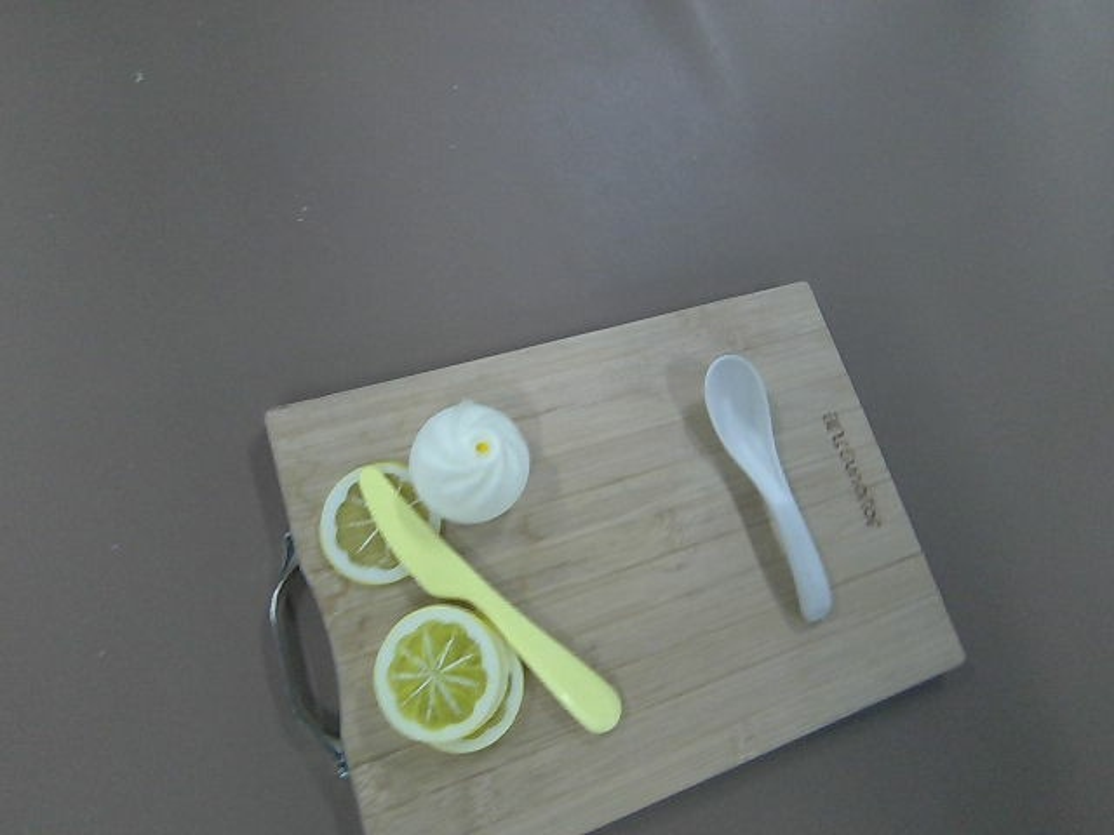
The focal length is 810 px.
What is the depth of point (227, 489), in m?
0.41
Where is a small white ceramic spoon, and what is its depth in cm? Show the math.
Pixel: (737, 400)
Edge pixels: (722, 357), (810, 621)
Span in the image = sqrt((810 - 722)^2 + (621 - 357)^2) = 278 px
Actual span: about 15.2 cm
Distance from the camera = focal length * actual span / span in the image = 810 * 15.2 / 278 = 44.3 cm
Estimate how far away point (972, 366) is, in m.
0.54
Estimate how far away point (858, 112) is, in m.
0.58
